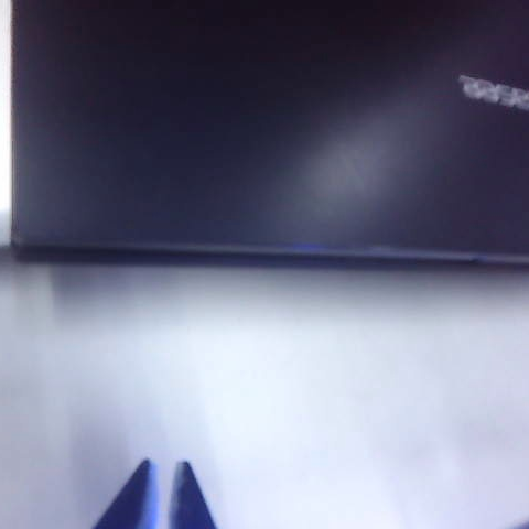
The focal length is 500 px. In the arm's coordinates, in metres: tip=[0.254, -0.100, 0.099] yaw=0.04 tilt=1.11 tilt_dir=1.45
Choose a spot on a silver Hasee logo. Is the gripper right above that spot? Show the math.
Silver Hasee logo: pixel (477, 88)
Going straight down, the gripper lands at: (104, 513)
Gap right in the image: about 0.114 m
Gap up in the image: about 0.151 m
Image right, in the arm's axes = (cos(yaw), sin(yaw)) = (cos(0.04), sin(0.04)) = (0.999, 0.040)
Image up, in the arm's axes = (-sin(yaw), cos(yaw)) = (-0.040, 0.999)
Move = gap right * image right + gap up * image up = 0.114 * (0.999, 0.040) + 0.151 * (-0.040, 0.999) = (0.108, 0.155) m
Target = tip + move = (0.254, -0.100) + (0.108, 0.155) = (0.362, 0.055) m
Length of the move = sqrt(0.108^2 + 0.155^2) = 0.189 m
Lined up (within 0.02 m)? 0.189 >= 0.02, so no
